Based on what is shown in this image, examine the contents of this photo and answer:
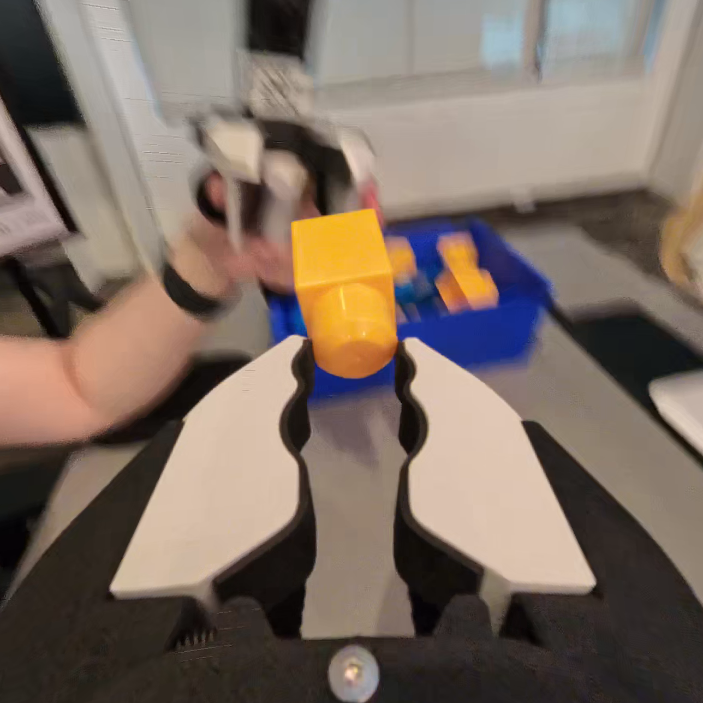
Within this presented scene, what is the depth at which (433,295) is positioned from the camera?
0.525m

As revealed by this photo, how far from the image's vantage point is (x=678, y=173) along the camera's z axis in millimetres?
2876

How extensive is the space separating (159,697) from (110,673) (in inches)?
0.40

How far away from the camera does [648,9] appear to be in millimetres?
2638

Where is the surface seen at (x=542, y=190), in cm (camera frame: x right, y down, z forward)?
(134.6, -111.3, 309.6)

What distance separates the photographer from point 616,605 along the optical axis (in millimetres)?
59

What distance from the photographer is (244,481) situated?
8.0cm

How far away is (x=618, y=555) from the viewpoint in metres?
0.065

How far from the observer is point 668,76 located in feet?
9.172

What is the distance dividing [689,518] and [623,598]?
36.7cm

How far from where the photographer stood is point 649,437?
0.399 metres

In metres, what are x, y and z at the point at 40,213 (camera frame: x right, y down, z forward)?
(-0.567, -0.250, 0.829)

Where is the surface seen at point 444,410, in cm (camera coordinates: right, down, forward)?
(2.1, 1.3, 9.7)

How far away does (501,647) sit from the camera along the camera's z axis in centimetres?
5.1

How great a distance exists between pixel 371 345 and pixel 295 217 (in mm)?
179
